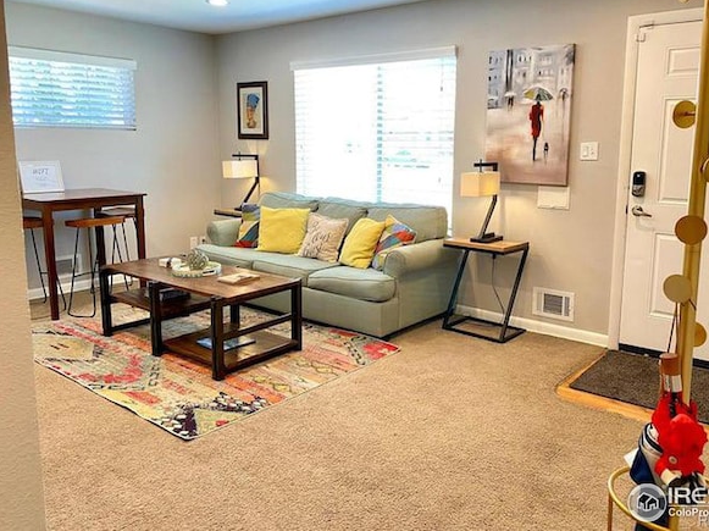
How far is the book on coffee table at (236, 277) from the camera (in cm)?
364.3
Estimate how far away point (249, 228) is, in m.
5.047
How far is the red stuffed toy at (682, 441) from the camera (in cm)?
128.5
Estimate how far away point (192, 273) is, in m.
3.703
